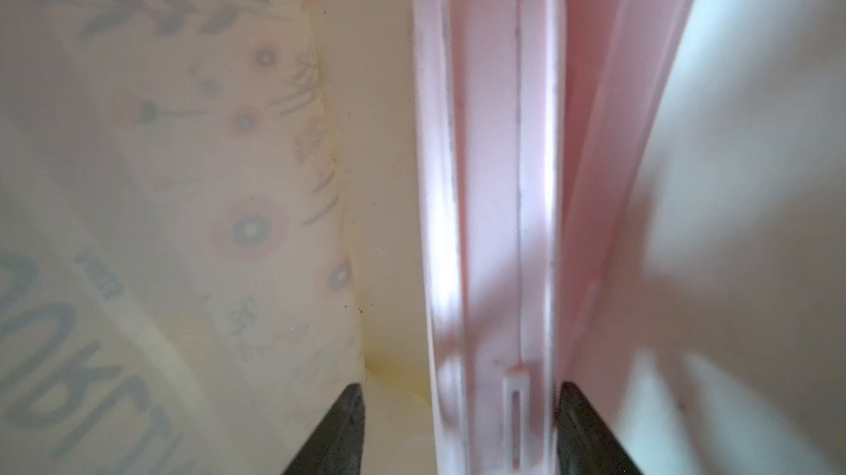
The gripper is lined up with the long pink pencil case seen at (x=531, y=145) once it moves 0.01 metres right and 0.06 metres up.
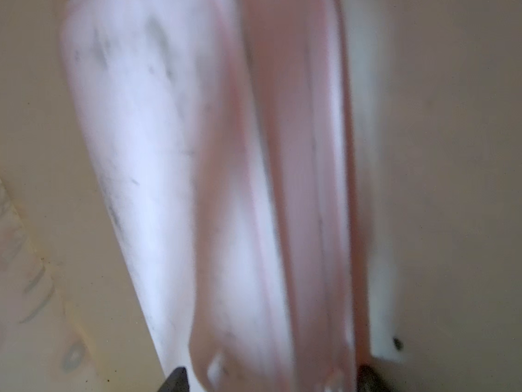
The gripper is lined up with the long pink pencil case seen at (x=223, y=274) once it moves 0.01 metres left and 0.04 metres up.
